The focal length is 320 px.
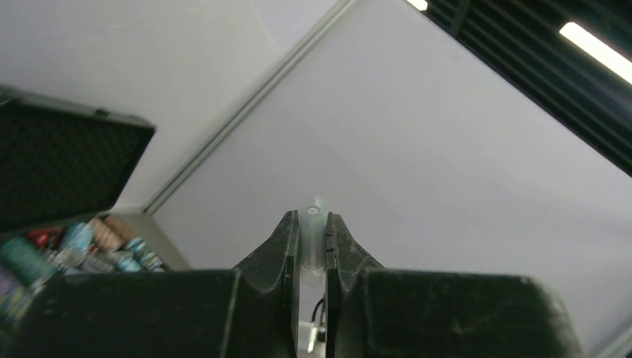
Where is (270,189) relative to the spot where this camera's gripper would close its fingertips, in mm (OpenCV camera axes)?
(-119, 6, 721)

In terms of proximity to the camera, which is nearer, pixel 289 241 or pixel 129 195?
pixel 289 241

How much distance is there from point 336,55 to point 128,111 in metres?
0.53

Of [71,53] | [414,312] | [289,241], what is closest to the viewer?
[414,312]

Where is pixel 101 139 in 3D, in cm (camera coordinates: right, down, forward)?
(-35.8, -6.9, 53.4)

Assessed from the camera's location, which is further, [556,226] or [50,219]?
[556,226]

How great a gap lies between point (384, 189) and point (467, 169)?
0.20 metres

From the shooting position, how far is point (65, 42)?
0.45m

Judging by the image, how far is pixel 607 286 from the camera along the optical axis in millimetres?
714

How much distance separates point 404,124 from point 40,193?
2.445ft

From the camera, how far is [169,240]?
88.9cm

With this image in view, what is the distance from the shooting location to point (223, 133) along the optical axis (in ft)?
2.93

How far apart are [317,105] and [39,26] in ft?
1.91

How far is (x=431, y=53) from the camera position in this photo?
82.6 centimetres

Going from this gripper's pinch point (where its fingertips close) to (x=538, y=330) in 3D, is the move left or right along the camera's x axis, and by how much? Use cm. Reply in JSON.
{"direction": "right", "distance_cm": 2.4}

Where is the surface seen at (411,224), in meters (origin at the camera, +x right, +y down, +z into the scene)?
(0.237, 0.109, 0.800)

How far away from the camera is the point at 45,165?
1.493ft

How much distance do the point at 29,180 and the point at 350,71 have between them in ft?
2.32

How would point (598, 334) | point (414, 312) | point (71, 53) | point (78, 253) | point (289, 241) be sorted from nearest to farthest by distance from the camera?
point (414, 312), point (289, 241), point (71, 53), point (78, 253), point (598, 334)

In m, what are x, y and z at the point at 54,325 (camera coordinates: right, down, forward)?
(-0.026, 0.014, 0.031)

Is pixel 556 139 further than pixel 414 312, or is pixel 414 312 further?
pixel 556 139

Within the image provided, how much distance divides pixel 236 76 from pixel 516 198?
737mm

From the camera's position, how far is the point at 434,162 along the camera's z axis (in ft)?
2.63

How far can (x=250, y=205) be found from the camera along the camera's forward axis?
2.873 ft

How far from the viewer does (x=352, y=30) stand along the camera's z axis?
2.849ft

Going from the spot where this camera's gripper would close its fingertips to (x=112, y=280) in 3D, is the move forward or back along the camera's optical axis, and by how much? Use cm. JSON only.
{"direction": "back", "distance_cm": 11.6}

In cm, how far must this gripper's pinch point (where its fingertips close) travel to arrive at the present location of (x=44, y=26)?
49.8
